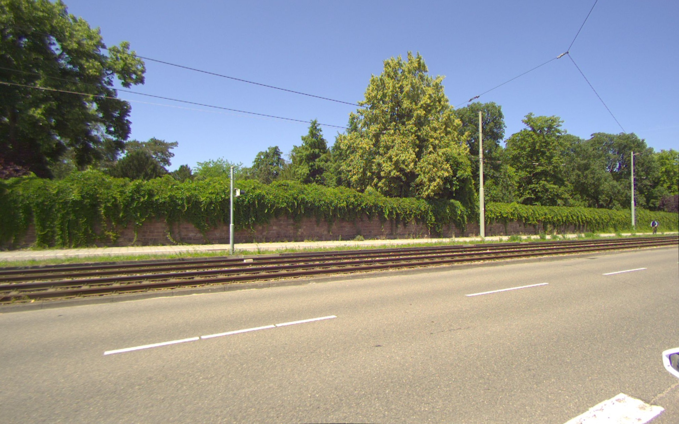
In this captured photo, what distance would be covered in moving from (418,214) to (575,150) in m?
41.5

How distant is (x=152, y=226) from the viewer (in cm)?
1754

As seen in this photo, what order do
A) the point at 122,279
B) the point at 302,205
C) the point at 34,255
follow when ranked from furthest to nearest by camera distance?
the point at 302,205 > the point at 34,255 > the point at 122,279

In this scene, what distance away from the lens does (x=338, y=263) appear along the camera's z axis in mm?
12249

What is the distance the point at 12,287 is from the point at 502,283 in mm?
10948

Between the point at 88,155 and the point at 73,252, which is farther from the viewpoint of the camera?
the point at 88,155

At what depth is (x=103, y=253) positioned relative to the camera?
40.4 ft

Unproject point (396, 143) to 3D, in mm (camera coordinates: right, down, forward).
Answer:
(4248, -5341, 27213)

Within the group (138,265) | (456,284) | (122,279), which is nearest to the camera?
(456,284)

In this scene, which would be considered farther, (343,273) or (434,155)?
(434,155)

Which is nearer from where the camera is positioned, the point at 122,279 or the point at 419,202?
the point at 122,279

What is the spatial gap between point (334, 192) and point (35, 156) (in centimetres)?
1562

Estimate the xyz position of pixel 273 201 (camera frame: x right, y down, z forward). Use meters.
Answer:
(-4.02, -0.74, 20.37)

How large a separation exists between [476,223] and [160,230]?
81.9 ft

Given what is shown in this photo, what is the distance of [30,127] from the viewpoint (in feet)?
52.9

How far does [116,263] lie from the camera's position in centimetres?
1139

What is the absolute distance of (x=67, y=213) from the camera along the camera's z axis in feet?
51.0

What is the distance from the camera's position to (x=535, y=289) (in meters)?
7.25

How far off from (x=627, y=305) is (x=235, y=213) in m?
17.3

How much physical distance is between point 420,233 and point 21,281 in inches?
928

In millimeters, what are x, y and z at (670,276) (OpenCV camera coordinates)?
(8481, 1549, 8988)

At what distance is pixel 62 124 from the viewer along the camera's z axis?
17.6 metres

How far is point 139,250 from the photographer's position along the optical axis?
1394 centimetres
